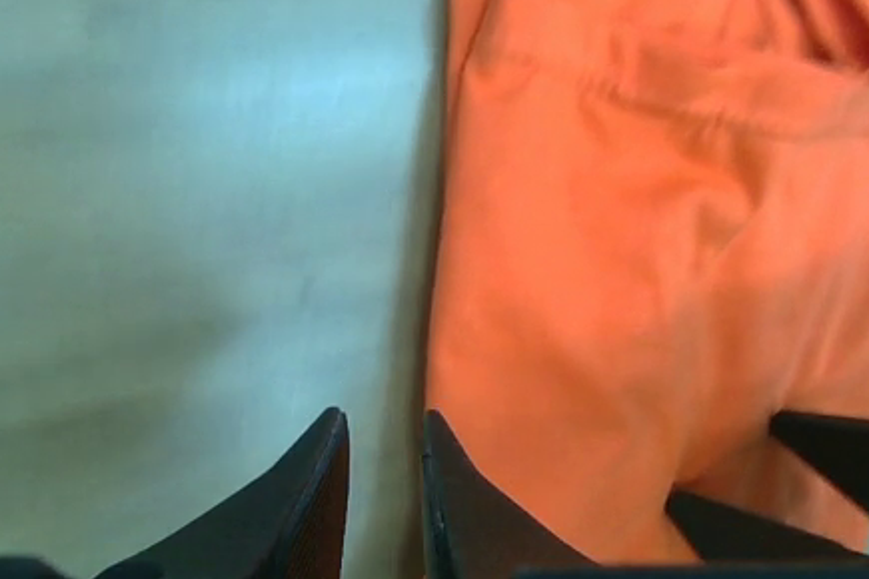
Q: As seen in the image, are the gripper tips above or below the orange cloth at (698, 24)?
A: below
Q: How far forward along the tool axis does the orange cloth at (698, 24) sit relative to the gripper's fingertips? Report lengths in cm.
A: 14.5
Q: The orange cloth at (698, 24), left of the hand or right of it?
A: right
